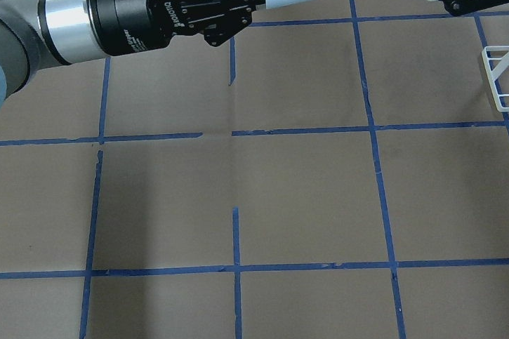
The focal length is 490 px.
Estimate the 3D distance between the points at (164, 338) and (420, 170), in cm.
50.0
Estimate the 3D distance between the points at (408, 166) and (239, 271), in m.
0.340
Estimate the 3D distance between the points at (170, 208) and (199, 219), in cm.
5.2
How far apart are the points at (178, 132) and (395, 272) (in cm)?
43.4
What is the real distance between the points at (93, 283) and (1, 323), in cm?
15.2
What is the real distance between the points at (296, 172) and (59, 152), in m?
0.428
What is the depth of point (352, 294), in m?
0.764
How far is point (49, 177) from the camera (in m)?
0.867
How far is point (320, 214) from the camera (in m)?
0.813
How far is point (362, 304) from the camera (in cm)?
75.4
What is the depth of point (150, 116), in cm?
90.5
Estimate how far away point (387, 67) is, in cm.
92.1
